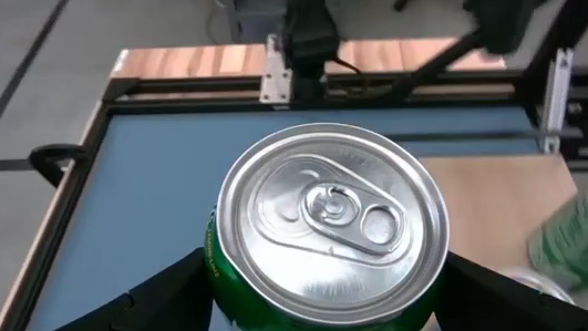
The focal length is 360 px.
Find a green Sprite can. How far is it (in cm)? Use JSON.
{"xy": [326, 245], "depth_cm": 8.4}
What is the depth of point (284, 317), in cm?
7.9
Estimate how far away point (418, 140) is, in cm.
58.1
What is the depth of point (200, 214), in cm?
53.3
